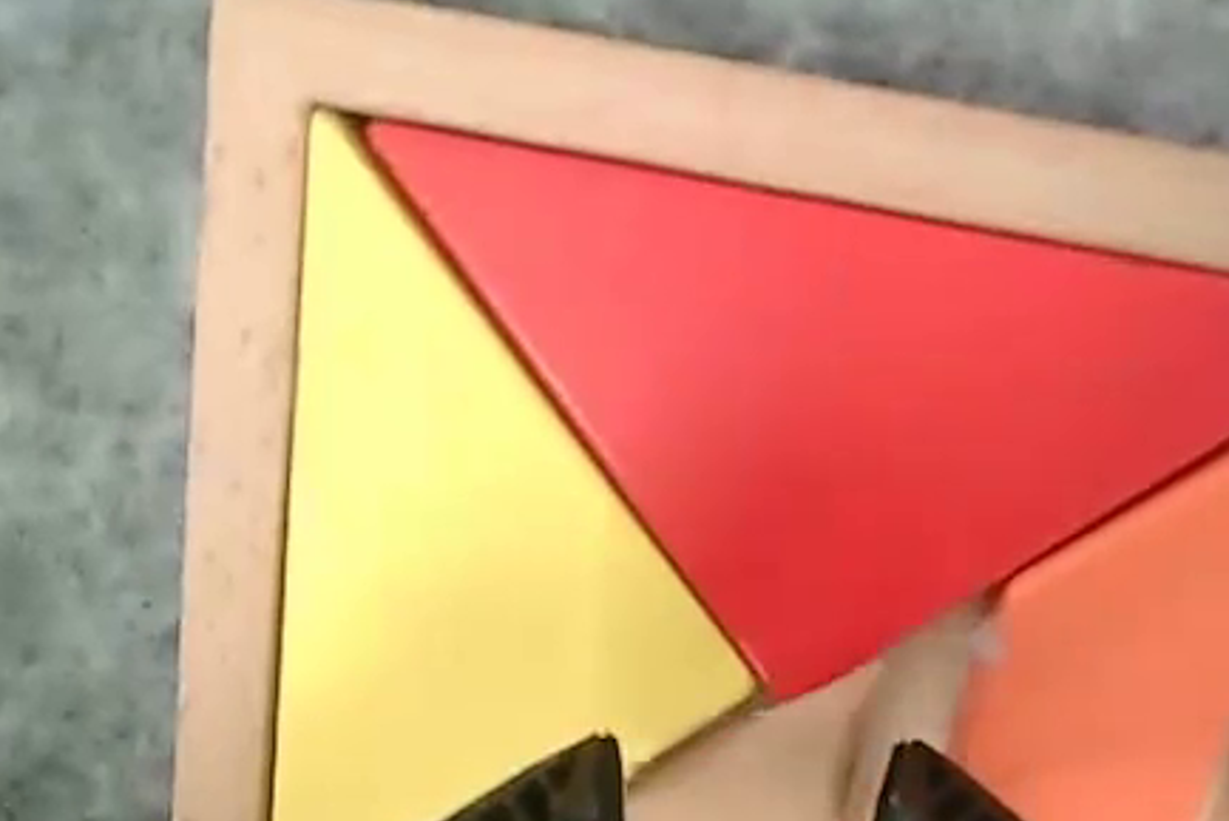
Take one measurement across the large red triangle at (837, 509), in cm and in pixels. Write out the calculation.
Physical size ≈ 4.8 cm
Edge pixels: (805, 687), (891, 215)
Apparent size = √((891 - 805)² + (687 - 215)²) = 480 px
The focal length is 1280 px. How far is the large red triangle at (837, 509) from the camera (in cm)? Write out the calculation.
Distance = focal length · physical size / apparent size = 1280 · 4.8 / 480 = 12.8 cm
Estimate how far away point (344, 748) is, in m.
0.141
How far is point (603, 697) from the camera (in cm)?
13.7
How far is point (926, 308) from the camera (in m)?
0.122
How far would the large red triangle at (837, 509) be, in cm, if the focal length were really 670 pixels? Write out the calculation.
Distance = focal length · physical size / apparent size = 670 · 4.8 / 480 = 6.7 cm
